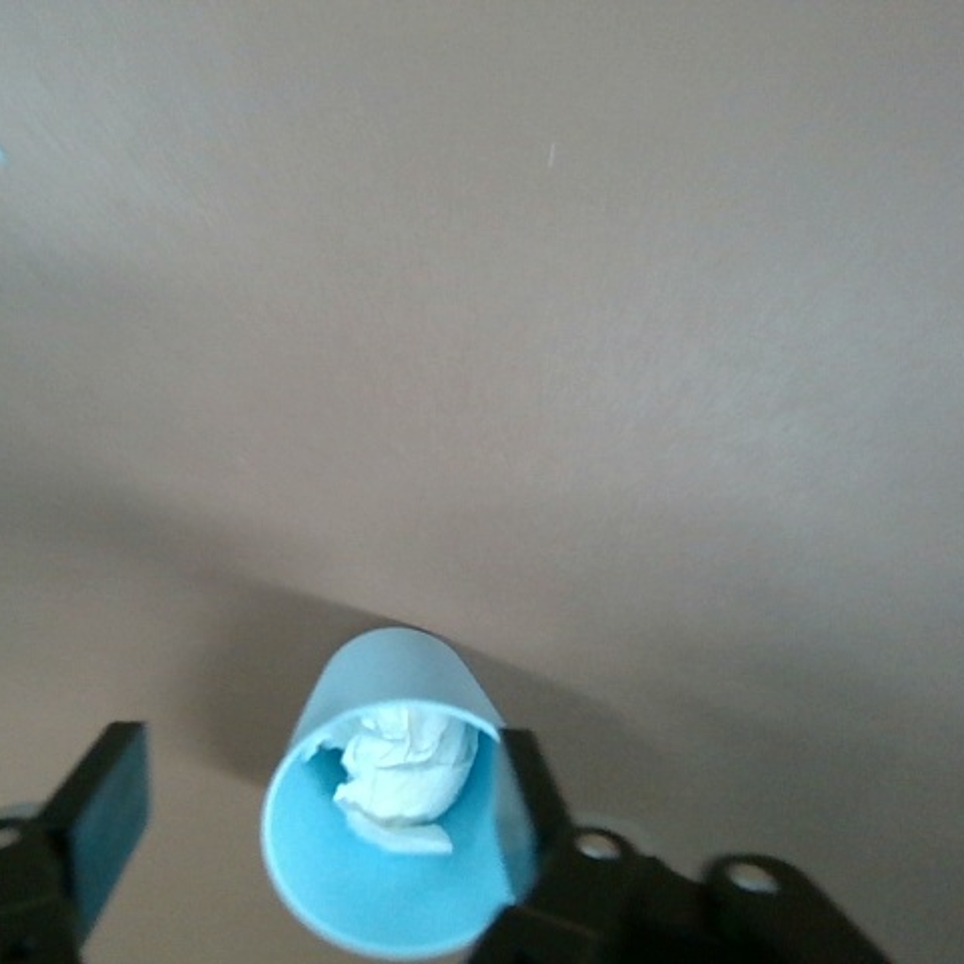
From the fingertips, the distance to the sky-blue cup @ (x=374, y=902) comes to 3.1 in.
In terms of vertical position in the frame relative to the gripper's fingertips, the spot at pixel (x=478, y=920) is further down.
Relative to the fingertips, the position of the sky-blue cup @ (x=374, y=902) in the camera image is lower.
